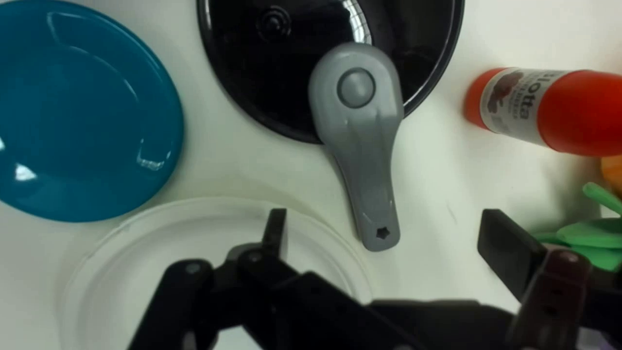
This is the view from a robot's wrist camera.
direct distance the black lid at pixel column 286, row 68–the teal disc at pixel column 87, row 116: 9 cm.
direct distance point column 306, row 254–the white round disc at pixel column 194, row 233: 6 cm.
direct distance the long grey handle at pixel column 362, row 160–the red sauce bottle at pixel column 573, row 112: 9 cm.
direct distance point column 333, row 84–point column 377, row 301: 10 cm.
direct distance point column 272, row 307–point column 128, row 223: 11 cm.
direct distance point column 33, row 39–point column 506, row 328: 20 cm.
